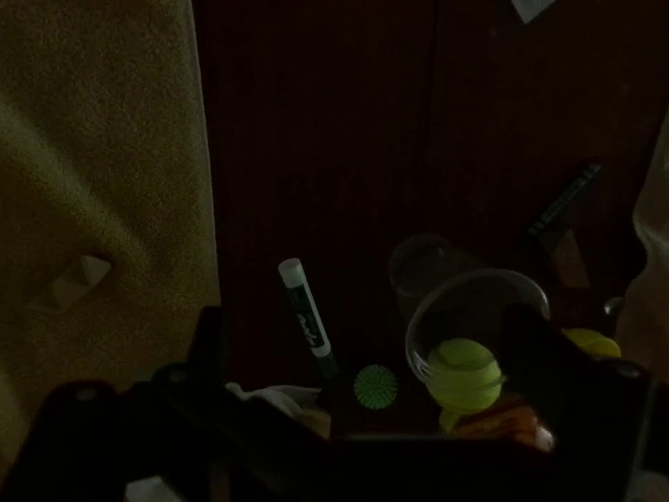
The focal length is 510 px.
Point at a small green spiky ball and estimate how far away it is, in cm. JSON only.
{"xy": [376, 385], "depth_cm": 45.8}
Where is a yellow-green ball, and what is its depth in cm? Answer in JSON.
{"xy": [465, 381], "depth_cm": 42.5}
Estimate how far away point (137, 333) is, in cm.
41.7
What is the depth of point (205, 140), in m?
0.361
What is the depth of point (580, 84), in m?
0.376
